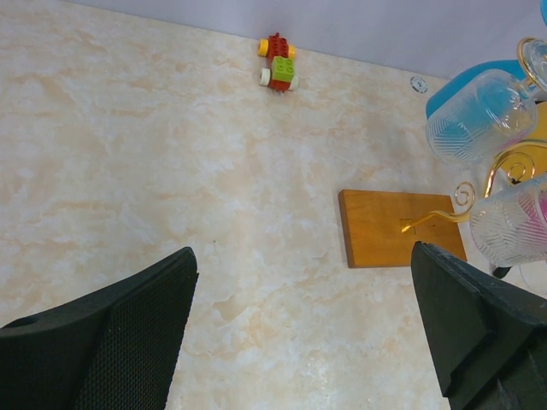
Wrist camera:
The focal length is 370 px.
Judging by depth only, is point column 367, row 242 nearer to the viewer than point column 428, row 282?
Nope.

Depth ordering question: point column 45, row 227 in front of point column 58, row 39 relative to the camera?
Yep.

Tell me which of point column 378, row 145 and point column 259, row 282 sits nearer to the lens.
Point column 259, row 282.

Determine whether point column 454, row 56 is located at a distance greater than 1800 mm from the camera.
Nope.

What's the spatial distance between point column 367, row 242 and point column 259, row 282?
171 mm.

